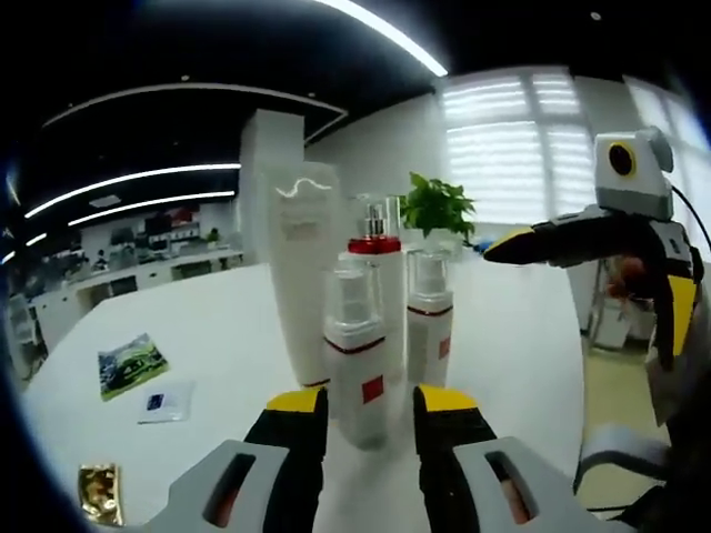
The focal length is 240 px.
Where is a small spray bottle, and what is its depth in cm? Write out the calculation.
Pixel: (430, 310)
Opposite edges: (406, 317), (451, 319)
Span in the image = sqrt((451 - 406)^2 + (319 - 317)^2) = 45 px
Physical span ≈ 3.3 cm
Depth = focal length * physical span / span in the image = 240 * 3.3 / 45 = 17.6 cm
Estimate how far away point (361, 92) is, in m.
2.389
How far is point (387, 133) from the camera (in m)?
2.638
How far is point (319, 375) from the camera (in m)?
0.162
